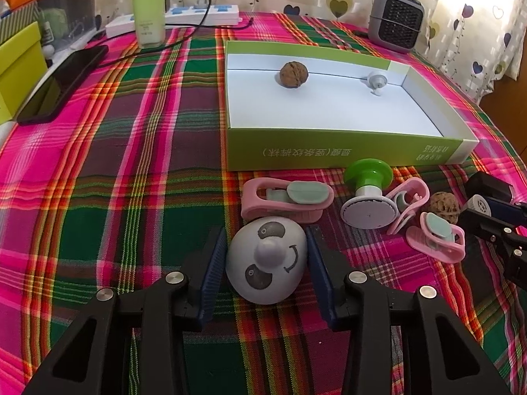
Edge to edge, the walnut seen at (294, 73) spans 3 cm.
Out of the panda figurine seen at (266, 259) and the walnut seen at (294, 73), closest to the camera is the panda figurine.
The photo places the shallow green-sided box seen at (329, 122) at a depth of 20 cm.
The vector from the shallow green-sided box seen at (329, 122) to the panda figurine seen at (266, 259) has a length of 14 cm.
